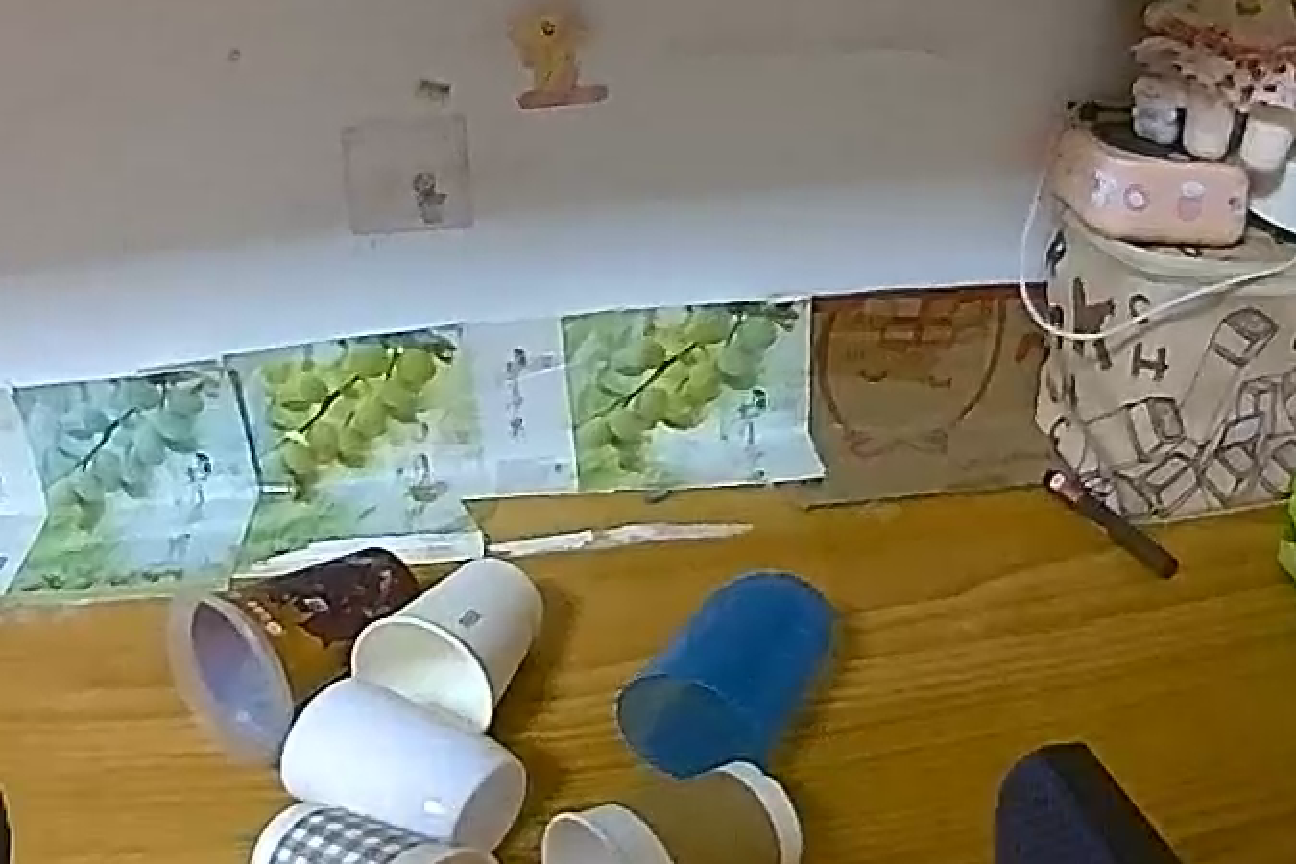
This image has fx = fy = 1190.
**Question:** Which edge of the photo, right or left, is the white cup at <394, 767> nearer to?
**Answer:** Left

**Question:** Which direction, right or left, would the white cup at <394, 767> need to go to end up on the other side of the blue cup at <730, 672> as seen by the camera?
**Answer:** Right

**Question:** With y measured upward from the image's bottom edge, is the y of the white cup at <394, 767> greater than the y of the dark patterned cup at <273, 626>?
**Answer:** No

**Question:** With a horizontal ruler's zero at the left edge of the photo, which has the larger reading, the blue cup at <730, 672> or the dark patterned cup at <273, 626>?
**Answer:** The blue cup

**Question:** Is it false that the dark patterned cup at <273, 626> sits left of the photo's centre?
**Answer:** No

